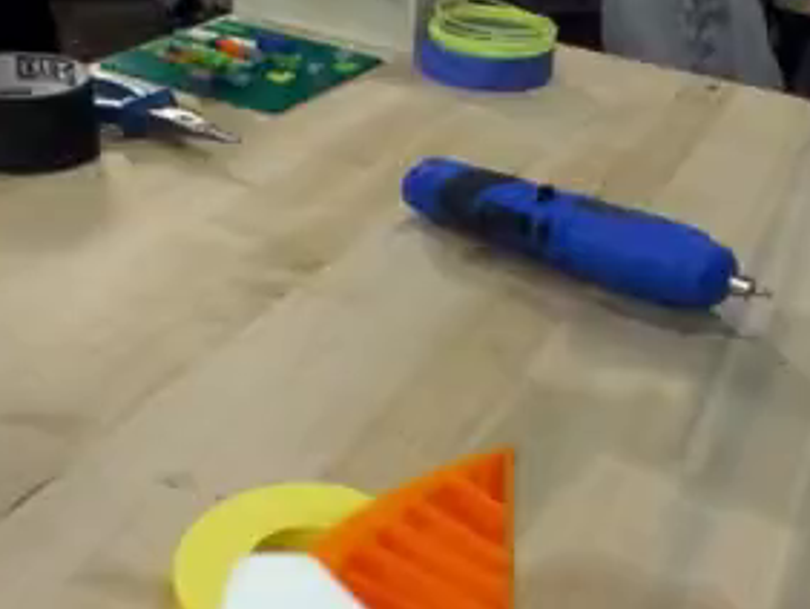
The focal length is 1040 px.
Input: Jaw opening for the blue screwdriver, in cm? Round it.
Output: 5
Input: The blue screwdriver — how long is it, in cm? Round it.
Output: 23
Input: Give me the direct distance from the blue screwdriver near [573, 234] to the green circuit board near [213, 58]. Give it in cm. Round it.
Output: 41
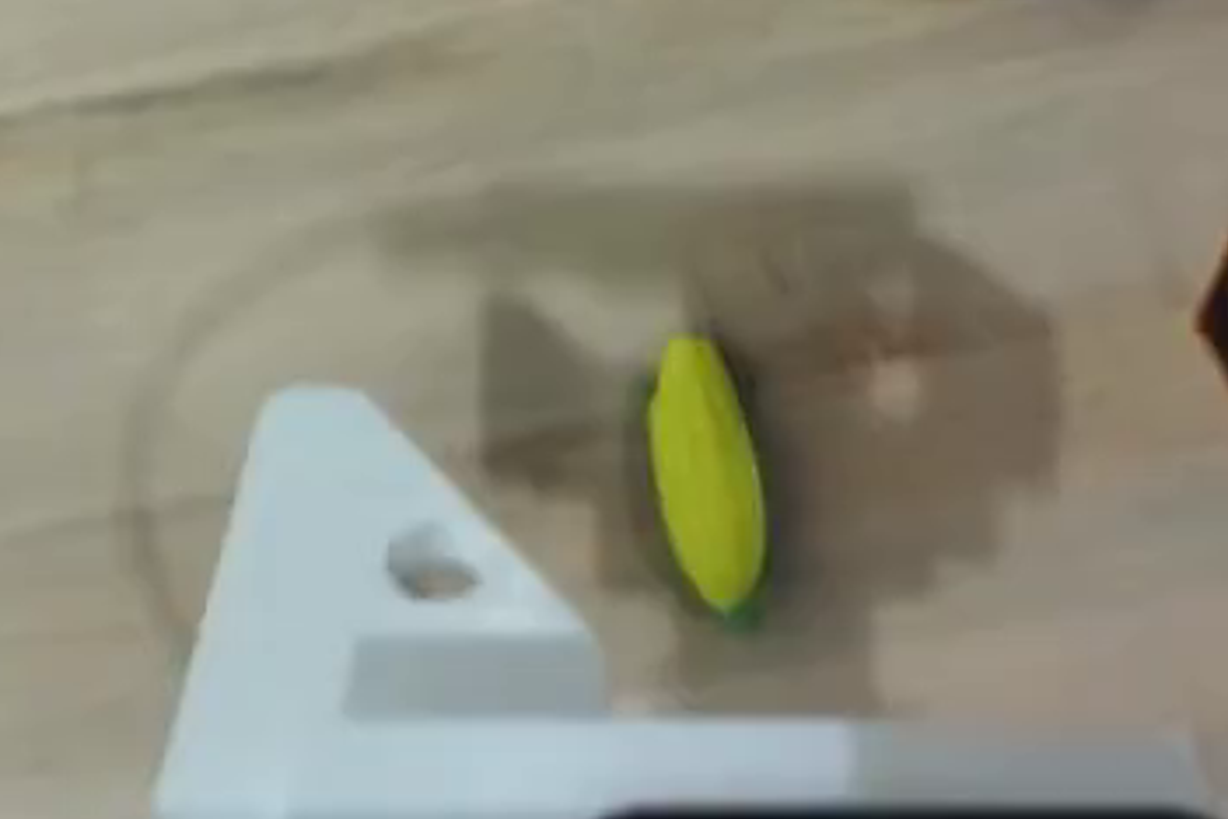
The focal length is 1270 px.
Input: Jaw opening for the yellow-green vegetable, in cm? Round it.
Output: 3
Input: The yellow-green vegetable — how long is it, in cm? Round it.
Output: 9
